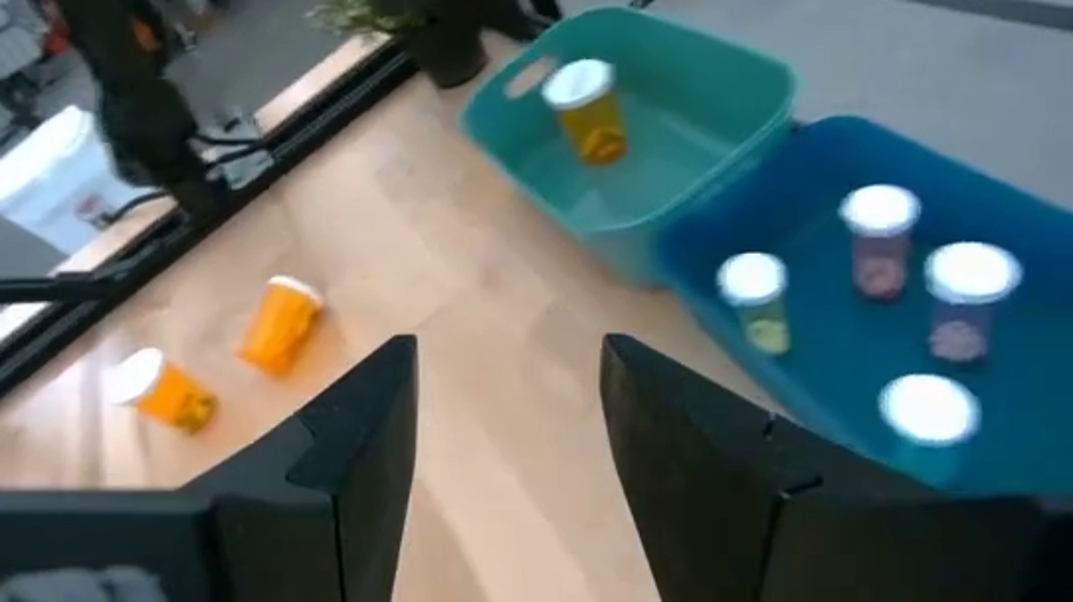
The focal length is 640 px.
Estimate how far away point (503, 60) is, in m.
0.637
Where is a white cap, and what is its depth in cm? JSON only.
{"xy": [973, 268], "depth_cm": 25.0}
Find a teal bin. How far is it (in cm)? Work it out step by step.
Pixel: (705, 90)
Endpoints: (548, 213), (696, 33)
Size in pixels = √((696 − 548)² + (213 − 33)²) = 233 px
True size ≈ 15.5 cm
Depth = focal length × true size / size in pixels = 640 × 15.5 / 233 = 42.6 cm
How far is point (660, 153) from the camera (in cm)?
45.6
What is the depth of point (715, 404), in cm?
7.6
